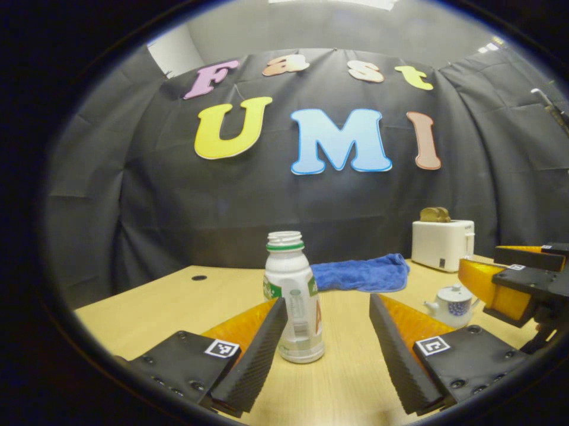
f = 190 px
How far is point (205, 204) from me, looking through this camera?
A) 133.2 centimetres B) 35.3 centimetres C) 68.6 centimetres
C) 68.6 centimetres
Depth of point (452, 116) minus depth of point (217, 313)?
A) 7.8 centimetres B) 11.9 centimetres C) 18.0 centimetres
C) 18.0 centimetres
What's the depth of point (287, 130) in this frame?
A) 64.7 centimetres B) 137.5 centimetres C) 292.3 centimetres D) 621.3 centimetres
A) 64.7 centimetres
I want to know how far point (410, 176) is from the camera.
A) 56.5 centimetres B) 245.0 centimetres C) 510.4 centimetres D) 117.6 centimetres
A) 56.5 centimetres
